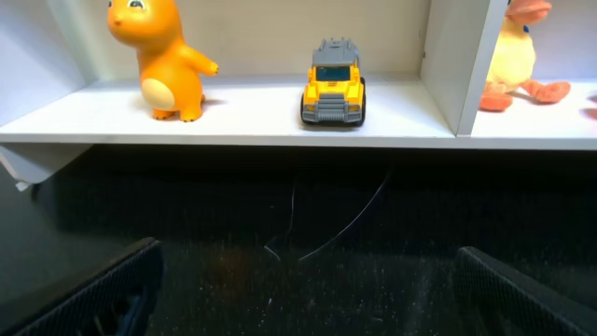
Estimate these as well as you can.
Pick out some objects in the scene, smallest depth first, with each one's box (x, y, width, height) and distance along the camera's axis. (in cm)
- yellow toy truck: [300, 39, 66, 88]; 28.1 cm
- yellow plush duck: [479, 0, 92, 112]; 31.6 cm
- orange dinosaur toy: [107, 0, 111, 122]; 31.8 cm

